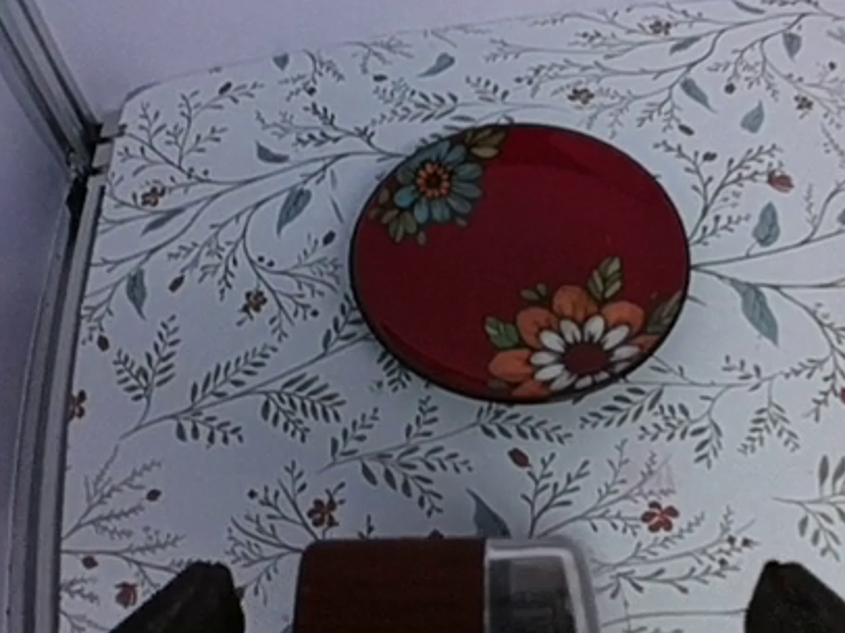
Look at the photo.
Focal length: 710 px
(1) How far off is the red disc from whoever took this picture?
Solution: Roughly 33.9cm from the viewpoint.
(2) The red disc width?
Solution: I'd put it at 15.6cm.
